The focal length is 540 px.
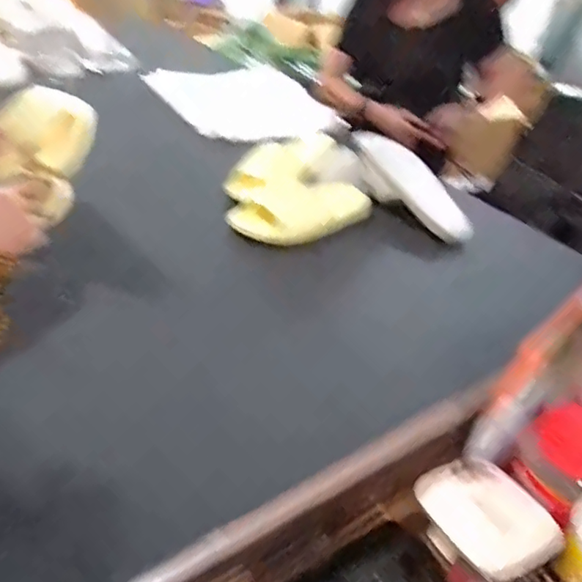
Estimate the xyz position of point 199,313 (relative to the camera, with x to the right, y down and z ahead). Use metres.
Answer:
(-0.126, 0.031, 0.744)

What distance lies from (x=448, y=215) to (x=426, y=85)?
730 millimetres

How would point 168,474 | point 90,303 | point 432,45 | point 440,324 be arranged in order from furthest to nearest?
point 432,45, point 440,324, point 168,474, point 90,303

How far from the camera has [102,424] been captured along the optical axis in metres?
0.71

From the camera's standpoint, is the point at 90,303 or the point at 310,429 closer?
the point at 90,303

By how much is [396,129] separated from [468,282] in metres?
0.76

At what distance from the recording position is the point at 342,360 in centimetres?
80.4

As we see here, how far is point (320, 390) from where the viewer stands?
796mm

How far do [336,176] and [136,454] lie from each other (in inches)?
22.14

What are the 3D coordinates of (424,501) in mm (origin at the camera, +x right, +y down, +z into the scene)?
(133, 211, 538)

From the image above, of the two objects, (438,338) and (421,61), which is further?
(421,61)

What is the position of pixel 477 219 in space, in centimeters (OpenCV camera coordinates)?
(31.1, -11.9, 89.8)

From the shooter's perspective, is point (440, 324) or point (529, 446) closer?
point (529, 446)

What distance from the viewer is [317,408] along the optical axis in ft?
2.59

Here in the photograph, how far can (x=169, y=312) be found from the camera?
0.72 meters

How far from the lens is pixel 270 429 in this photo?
78.1 cm

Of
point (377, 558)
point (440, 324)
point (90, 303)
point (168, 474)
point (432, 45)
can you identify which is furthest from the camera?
point (432, 45)

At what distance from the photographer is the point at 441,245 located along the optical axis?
887 mm

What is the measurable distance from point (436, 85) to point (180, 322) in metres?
1.11

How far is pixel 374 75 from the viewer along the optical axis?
57.80 inches

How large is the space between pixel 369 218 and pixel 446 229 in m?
0.13

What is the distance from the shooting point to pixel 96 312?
0.67 m

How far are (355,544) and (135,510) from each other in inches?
12.86
